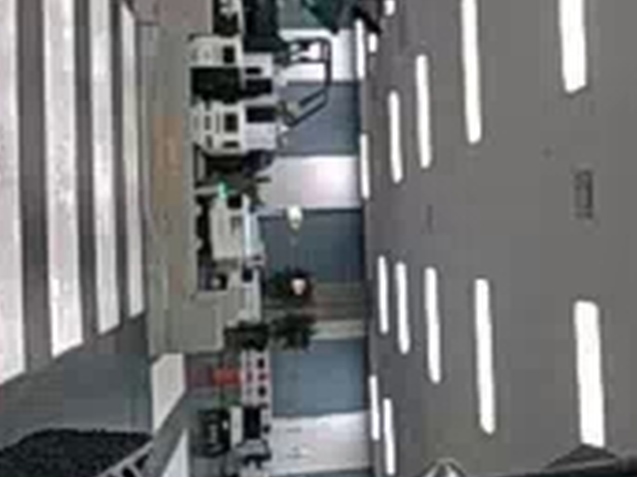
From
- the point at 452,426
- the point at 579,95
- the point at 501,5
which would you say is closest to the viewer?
the point at 579,95

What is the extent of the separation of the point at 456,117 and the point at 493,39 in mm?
1489

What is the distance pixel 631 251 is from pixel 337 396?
10347mm

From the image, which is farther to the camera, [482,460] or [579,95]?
[482,460]

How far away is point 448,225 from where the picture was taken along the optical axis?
787.3 cm

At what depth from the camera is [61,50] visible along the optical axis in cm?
428.5

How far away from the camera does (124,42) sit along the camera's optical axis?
6.010 meters

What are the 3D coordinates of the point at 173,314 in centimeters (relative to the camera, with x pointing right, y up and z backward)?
(-112.9, -60.8, -681.5)

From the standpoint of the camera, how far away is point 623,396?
3838 millimetres

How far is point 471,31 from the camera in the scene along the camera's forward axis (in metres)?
6.594

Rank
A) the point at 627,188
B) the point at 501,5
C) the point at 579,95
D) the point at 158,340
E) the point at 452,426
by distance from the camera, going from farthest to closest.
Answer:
1. the point at 452,426
2. the point at 158,340
3. the point at 501,5
4. the point at 579,95
5. the point at 627,188

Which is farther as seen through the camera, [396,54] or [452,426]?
[396,54]

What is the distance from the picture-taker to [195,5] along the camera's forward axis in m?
6.807

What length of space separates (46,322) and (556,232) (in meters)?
2.798

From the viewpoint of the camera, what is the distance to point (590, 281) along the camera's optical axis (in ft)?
13.799

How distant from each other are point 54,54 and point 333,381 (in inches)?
398.30

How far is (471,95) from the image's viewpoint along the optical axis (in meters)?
6.727

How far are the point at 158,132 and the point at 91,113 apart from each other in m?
2.244

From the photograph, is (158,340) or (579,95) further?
(158,340)

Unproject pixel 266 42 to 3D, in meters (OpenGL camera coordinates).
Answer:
(-0.614, 2.446, -10.226)

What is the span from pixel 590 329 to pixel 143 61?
4221 mm

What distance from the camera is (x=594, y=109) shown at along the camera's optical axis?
406.7cm

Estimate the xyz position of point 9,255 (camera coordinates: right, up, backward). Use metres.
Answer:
(-1.212, -0.062, -3.474)
